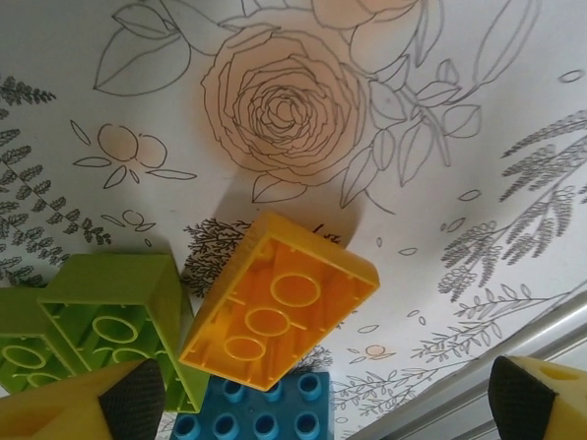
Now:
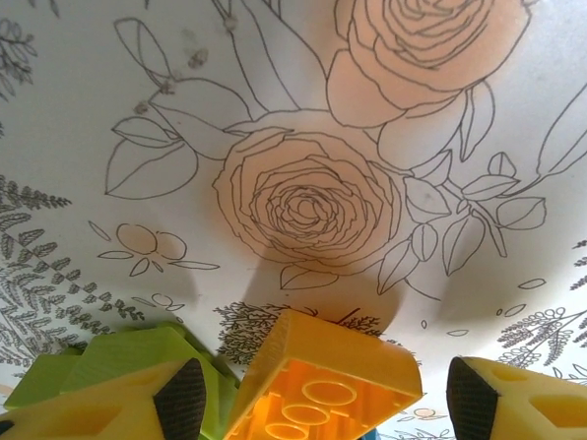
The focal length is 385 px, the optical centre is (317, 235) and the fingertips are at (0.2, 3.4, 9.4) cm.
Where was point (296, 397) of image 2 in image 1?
[262, 299]
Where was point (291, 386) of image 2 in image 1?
[258, 284]
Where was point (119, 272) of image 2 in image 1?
[93, 183]
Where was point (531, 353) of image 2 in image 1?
[468, 274]
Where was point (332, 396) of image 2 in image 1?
[297, 295]
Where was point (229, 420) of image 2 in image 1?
[189, 336]
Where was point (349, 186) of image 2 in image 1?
[323, 88]
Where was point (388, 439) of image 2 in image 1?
[340, 387]
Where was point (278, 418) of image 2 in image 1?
[238, 331]
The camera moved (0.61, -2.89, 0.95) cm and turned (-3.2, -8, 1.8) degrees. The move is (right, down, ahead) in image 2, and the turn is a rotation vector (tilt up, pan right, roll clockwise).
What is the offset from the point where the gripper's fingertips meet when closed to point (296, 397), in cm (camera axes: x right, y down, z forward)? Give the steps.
In image 1: (262, 299)
Lens distortion: small
With the camera's turn undone = (262, 299) rotated by (3.2, 8, -1.8) degrees = (318, 277)
Disparity in y = 277 - 397 = -120 px
Pixels from centre = 277 - 235 = 42 px
Depth = (focal length * move down - pixels from centre * move ahead) / disparity = (385 * (-2.89) - 42 * 0.95) / (-120) = (-1112.65 - 39.9) / (-120) = -1152.55 / (-120) = 9.6 cm
Right of the camera = (x - centre x) * depth / focal length = (296 - 317) * 9.6 / 385 = -0.5 cm
Down from the camera = (y - centre y) * depth / focal length = (397 - 235) * 9.6 / 385 = 4.0 cm
From the fingertips = (right, down, depth) - fingertips = (-0.5, 4.0, 9.6) - (0.2, 3.4, 9.4) = (-0.7, 0.6, 0.2) cm
Would the fingertips close on that exact spot? yes
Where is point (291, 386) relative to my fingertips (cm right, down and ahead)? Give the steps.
In image 1: (258, 284)
Lens distortion: small
With the camera's turn undone = (258, 284) rotated by (3.2, 8, -1.8) degrees = (314, 263)
Disparity in y = 263 - 386 = -123 px
Pixels from centre = 263 - 235 = 28 px
Depth = (focal length * move down - pixels from centre * move ahead) / disparity = (385 * (-2.89) - 28 * 0.95) / (-123) = (-1112.65 - 26.6) / (-123) = -1139.25 / (-123) = 9.3 cm
Right of the camera = (x - centre x) * depth / focal length = (291 - 317) * 9.3 / 385 = -0.6 cm
Down from the camera = (y - centre y) * depth / focal length = (386 - 235) * 9.3 / 385 = 3.6 cm
From the fingertips = (right, down, depth) - fingertips = (-0.6, 3.6, 9.3) - (0.2, 3.4, 9.4) = (-0.8, 0.2, -0.1) cm
Would the fingertips close on that exact spot? yes
